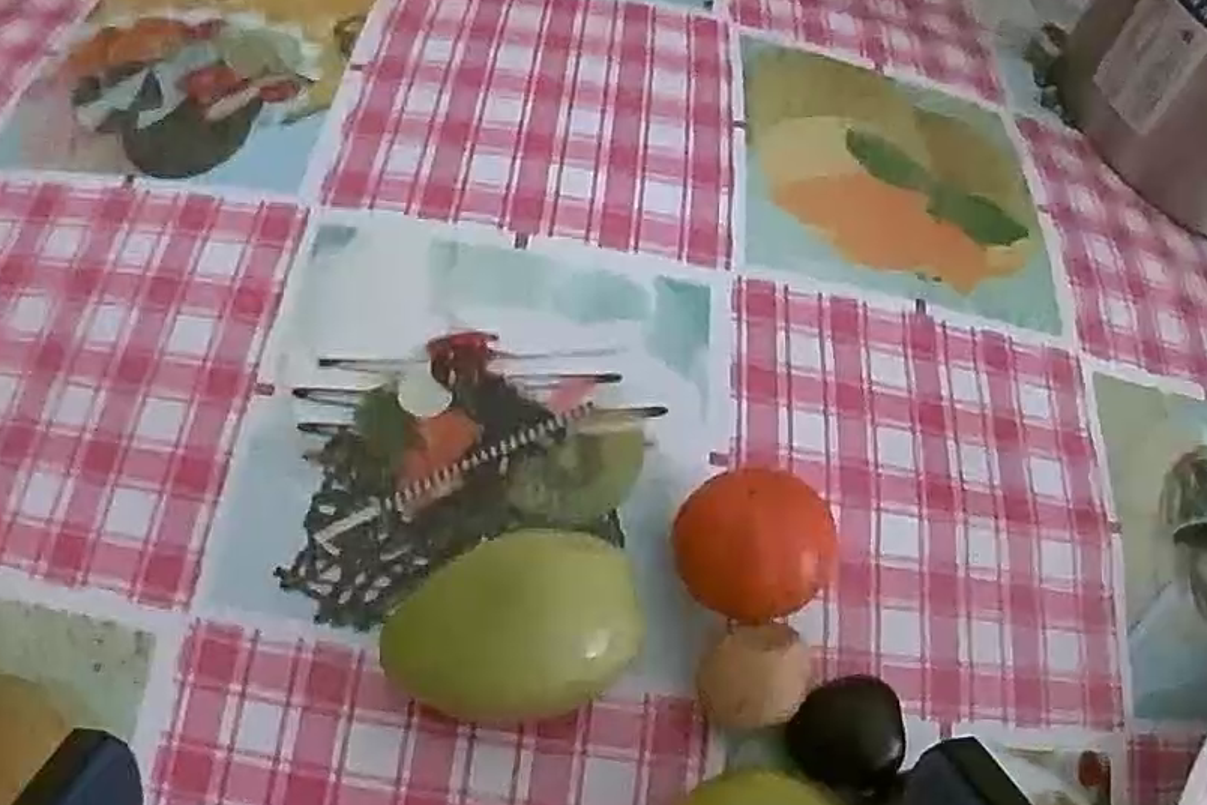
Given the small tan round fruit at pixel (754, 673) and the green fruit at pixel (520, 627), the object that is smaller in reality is the small tan round fruit.
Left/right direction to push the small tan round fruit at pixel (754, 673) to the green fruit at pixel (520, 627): left.
